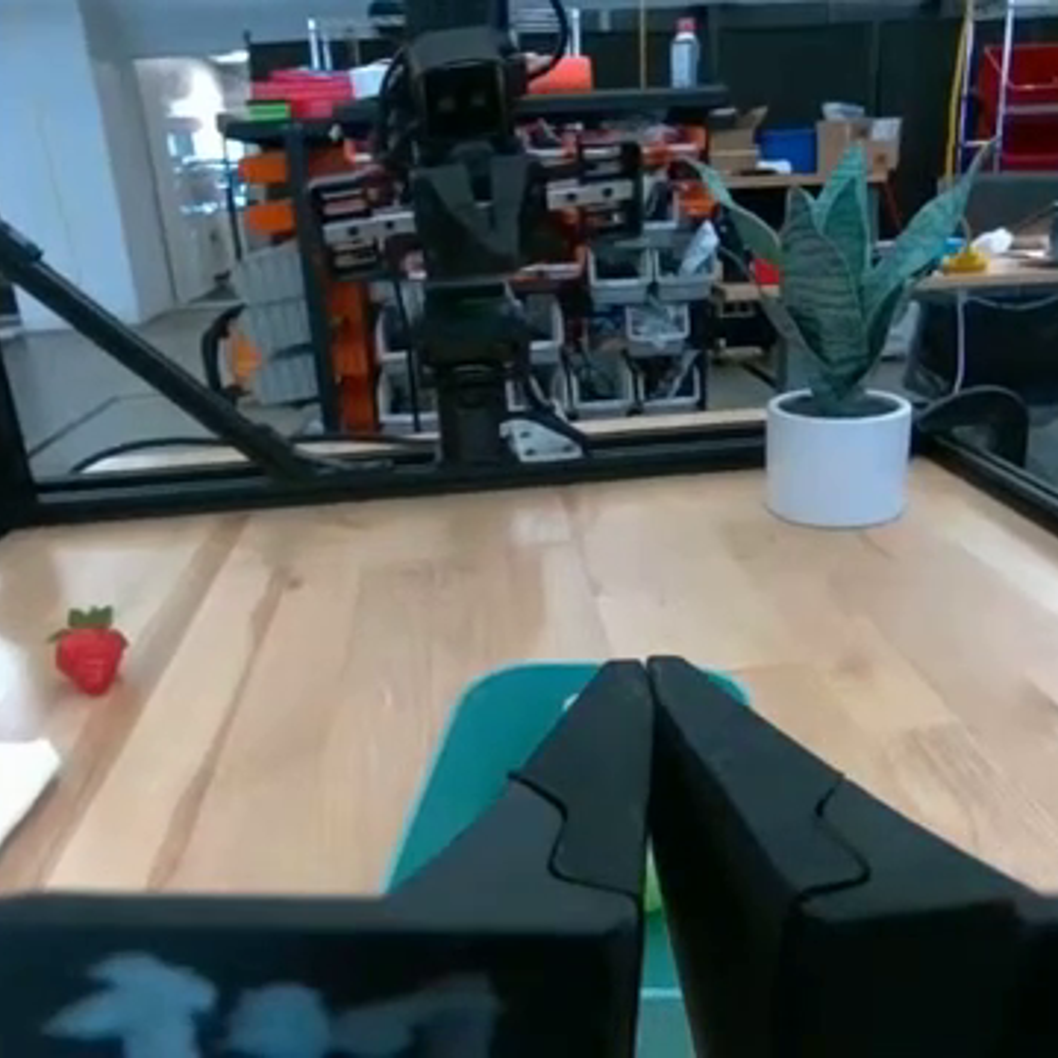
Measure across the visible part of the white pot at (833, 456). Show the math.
True span ~ 9.0 cm
Edges: (768, 459), (906, 459)
Span in pixels = 906 - 768 = 138 px
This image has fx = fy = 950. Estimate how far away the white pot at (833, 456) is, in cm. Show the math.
Distance from the camera = focal length * true span / span in pixels = 950 * 9.0 / 138 = 62.0 cm
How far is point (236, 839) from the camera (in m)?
0.370
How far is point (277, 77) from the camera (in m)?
2.505
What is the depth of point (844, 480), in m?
0.625
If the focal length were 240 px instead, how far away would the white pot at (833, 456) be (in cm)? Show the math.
Distance from the camera = focal length * true span / span in pixels = 240 * 9.0 / 138 = 15.7 cm
